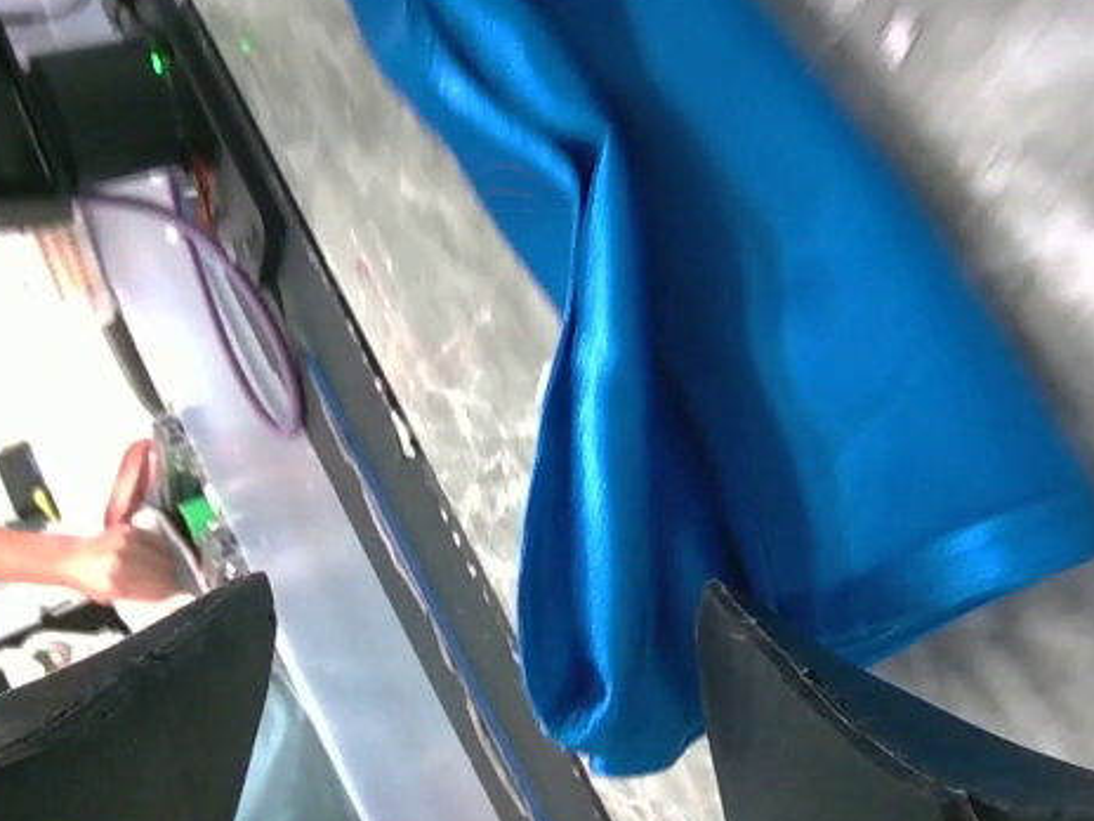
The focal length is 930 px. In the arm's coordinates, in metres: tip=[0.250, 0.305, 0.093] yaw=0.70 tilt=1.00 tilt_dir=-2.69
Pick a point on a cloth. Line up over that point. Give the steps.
Cloth: at (795, 416)
Where the gripper would land: (607, 544)
Offset right in the image ~ 0.008 m
Offset up in the image ~ 0.019 m
Image right, in the arm's axes = (cos(yaw), sin(yaw)) = (cos(0.70), sin(0.70)) = (0.765, 0.644)
Image up, in the arm's axes = (-sin(yaw), cos(yaw)) = (-0.644, 0.765)
Move = offset right * image right + offset up * image up = 0.008 * (0.765, 0.644) + 0.019 * (-0.644, 0.765) = (-0.006, 0.020) m
Goal = tip + move = (0.250, 0.305) + (-0.006, 0.020) = (0.244, 0.325) m
Length of the move = sqrt((-0.006)**2 + 0.020**2) = 0.021 m
Lined up already (within 0.02 m)? 0.021 >= 0.02, so no
